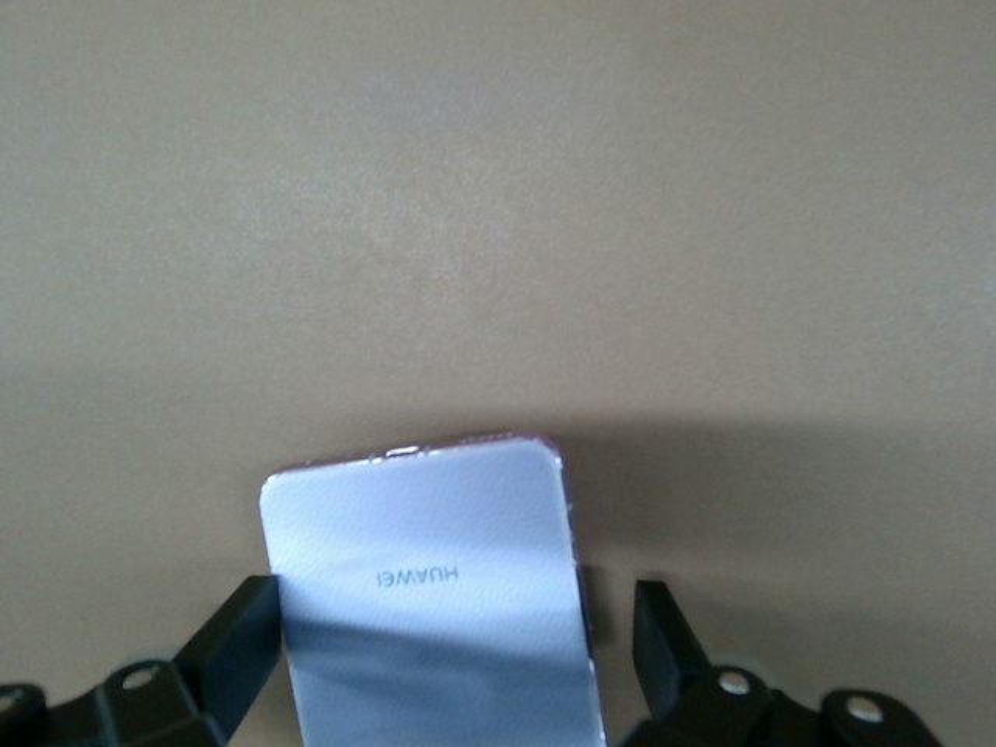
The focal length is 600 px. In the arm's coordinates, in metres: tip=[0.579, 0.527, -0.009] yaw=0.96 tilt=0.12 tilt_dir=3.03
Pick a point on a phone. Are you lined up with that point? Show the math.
Phone: pixel (424, 561)
Spot straight below the gripper: (462, 595)
Gap right in the picture ≈ -0.006 m
Gap up in the picture ≈ 0.016 m
Picture right, in the arm's axes = (cos(yaw), sin(yaw)) = (cos(0.96), sin(0.96)) = (0.574, 0.819)
Picture up, in the arm's axes = (-sin(yaw), cos(yaw)) = (-0.819, 0.574)
Move = gap right × picture right + gap up × picture up = -0.006 × (0.574, 0.819) + 0.016 × (-0.819, 0.574) = (-0.017, 0.004) m
Target = tip + move = (0.579, 0.527) + (-0.017, 0.004) = (0.562, 0.531) m
Distance to move = √((-0.017)² + 0.004²) = 0.017 m
Lined up (within 0.02 m)? 0.017 < 0.02, so yes
